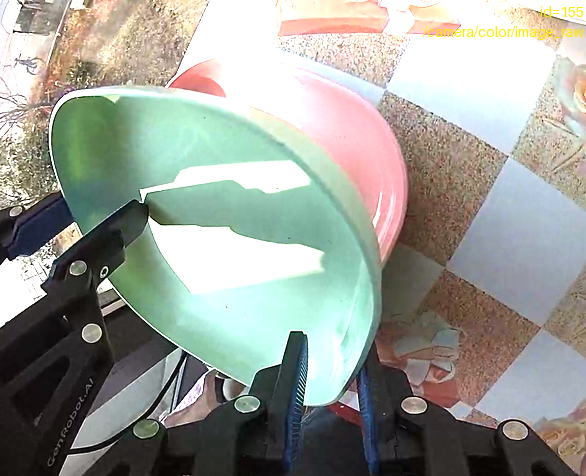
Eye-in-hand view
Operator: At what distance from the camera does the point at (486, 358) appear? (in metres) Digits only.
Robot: 0.183
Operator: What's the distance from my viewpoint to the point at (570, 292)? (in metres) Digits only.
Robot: 0.148
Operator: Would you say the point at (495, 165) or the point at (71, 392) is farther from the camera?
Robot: point at (495, 165)
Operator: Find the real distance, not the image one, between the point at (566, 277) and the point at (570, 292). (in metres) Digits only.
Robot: 0.011
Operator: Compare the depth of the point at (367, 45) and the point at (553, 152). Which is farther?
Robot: point at (367, 45)
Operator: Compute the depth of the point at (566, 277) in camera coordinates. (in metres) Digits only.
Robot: 0.148
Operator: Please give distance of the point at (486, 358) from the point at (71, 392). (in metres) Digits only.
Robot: 0.227
